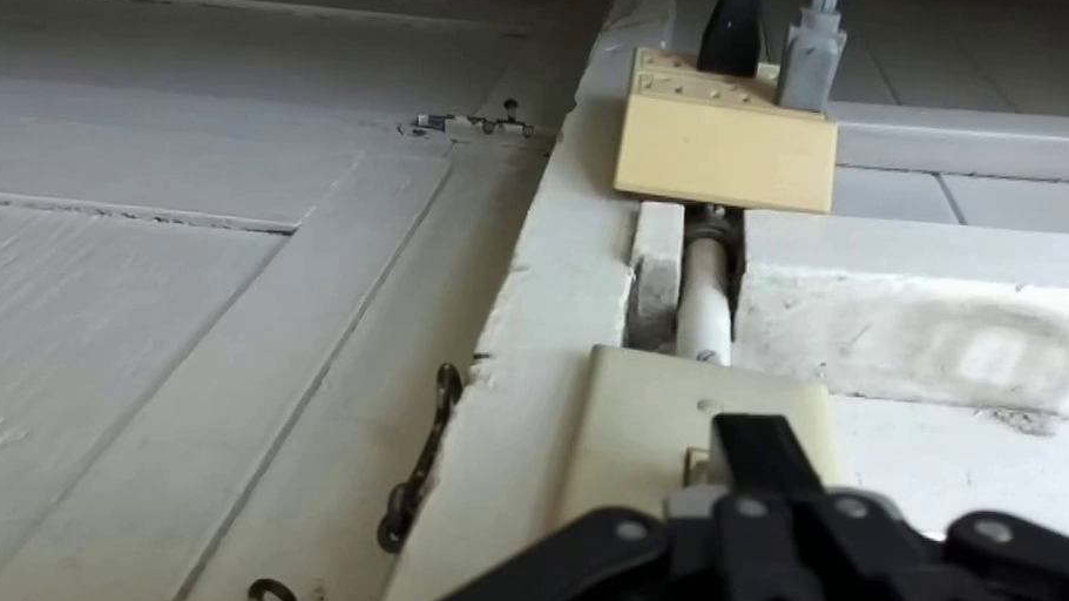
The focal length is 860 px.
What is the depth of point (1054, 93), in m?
0.65
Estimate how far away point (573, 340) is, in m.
0.26
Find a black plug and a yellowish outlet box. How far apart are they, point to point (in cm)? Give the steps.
Black plug: pixel (731, 35), depth ≈ 37.4 cm
Yellowish outlet box: pixel (716, 147), depth ≈ 33.9 cm
Offset across the image ≈ 5.9 cm
Depth offset = 37.4 − 33.9 = 3.5 cm
Straight-line distance = √(offset across the image² + depth offset²) = √(5.9² + 3.5²) = 6.9 cm
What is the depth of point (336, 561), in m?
0.27
